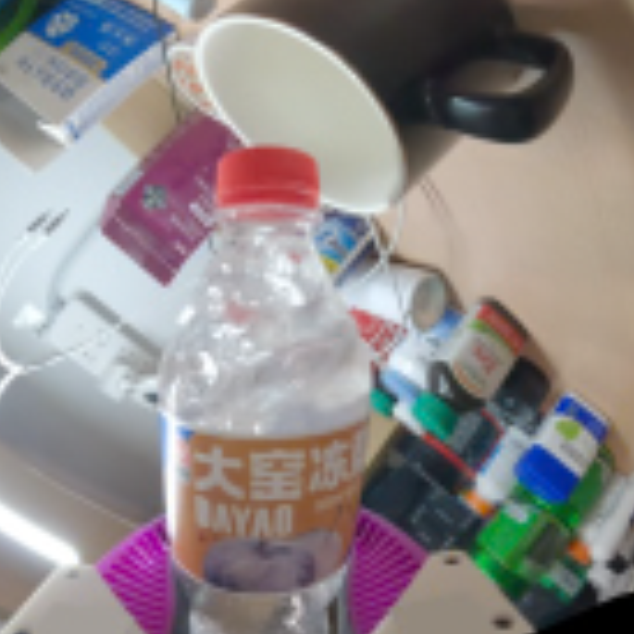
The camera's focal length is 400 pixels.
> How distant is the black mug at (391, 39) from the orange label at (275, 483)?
0.119 meters
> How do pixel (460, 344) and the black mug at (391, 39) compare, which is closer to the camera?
the black mug at (391, 39)
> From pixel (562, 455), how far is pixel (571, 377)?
0.068 meters
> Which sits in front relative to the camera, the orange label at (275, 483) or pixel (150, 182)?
the orange label at (275, 483)
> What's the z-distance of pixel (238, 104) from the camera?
0.137 meters
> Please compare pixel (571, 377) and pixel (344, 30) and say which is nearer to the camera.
pixel (344, 30)
